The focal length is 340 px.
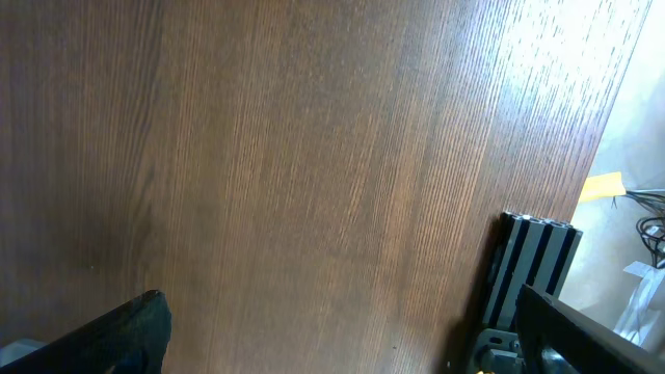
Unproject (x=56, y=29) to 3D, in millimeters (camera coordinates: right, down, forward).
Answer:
(-234, -134, 286)

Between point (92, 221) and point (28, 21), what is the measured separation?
0.182 meters

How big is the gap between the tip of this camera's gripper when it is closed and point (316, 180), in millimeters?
215

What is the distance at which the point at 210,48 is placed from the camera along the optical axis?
28.4 cm

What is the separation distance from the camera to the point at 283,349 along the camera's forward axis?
348mm

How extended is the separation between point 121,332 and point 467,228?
29.1 cm

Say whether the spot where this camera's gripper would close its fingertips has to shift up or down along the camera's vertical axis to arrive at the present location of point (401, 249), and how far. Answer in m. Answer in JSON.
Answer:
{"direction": "down", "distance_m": 0.025}

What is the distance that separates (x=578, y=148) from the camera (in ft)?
0.946

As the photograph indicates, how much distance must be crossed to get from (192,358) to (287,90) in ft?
0.967

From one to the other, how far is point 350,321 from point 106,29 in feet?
1.135

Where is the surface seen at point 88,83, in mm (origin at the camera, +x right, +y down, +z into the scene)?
(-213, -90, 295)

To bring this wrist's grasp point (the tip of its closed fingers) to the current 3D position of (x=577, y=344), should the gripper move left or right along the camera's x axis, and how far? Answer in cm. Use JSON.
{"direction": "right", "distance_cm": 5.1}

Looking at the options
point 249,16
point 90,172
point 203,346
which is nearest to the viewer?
point 249,16

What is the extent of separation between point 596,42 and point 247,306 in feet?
1.270

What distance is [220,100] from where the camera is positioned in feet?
0.963

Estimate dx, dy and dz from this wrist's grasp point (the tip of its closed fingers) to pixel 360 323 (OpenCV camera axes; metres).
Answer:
(0.031, 0.103, 0.242)

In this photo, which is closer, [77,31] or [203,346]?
[77,31]

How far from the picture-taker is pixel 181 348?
0.354 meters

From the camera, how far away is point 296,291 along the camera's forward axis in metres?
0.332

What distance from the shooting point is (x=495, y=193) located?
30.0 cm

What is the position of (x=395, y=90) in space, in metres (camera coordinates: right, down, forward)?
(0.056, -0.080, 0.285)

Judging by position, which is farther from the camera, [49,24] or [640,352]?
[49,24]

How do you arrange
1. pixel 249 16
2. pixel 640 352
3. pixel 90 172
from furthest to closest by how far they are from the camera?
pixel 90 172, pixel 249 16, pixel 640 352

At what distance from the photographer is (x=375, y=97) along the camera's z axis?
287 millimetres

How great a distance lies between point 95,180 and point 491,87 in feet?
1.204

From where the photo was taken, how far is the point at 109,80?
29.4cm

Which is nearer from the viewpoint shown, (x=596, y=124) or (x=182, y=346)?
(x=596, y=124)
